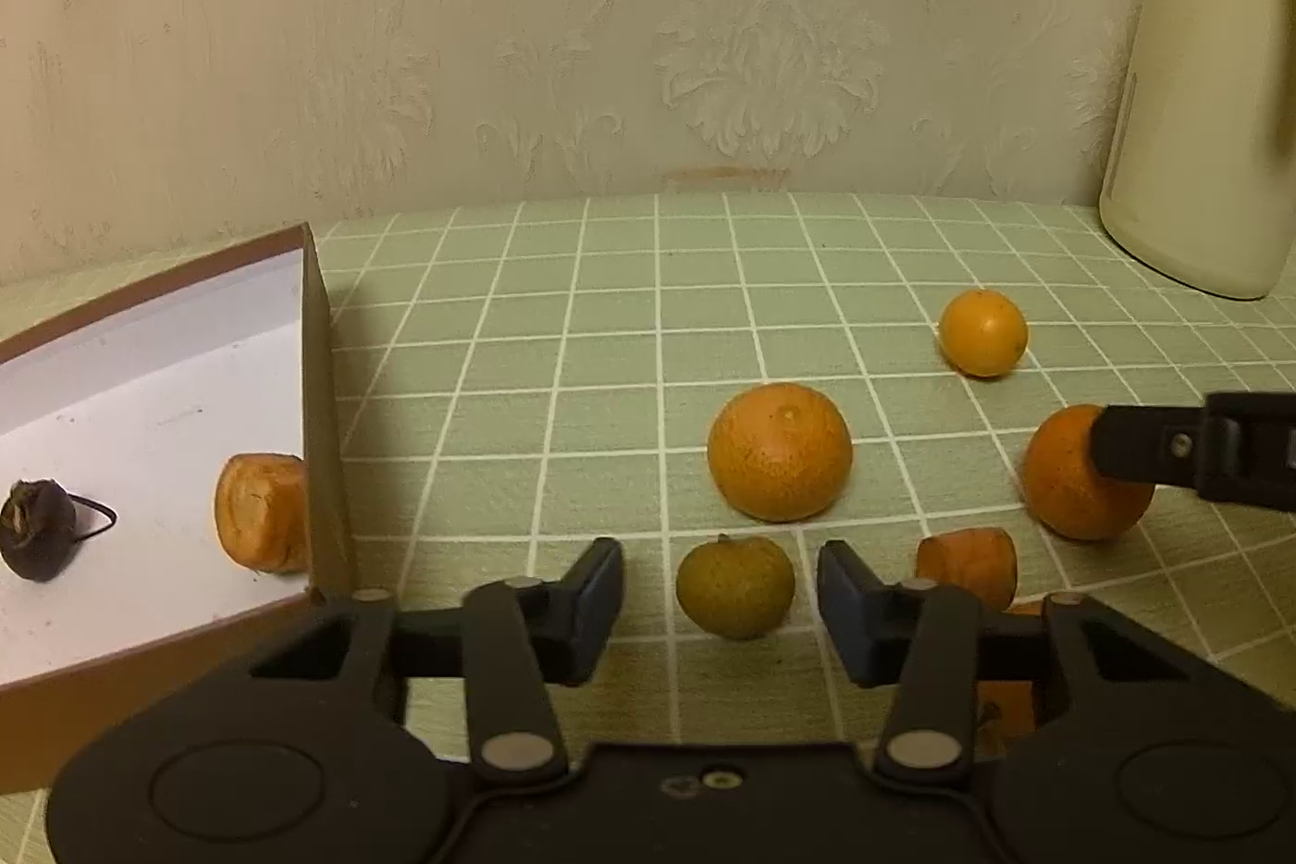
### Could a parallel gripper set to 7 cm close around the small orange fruit at (778, 441)? Answer yes or no.
yes

### i need the depth for the small orange fruit at (778, 441)
Report lengths in cm.
17.8

### How far from the camera would you say the box is? Report lengths in cm.
24.3

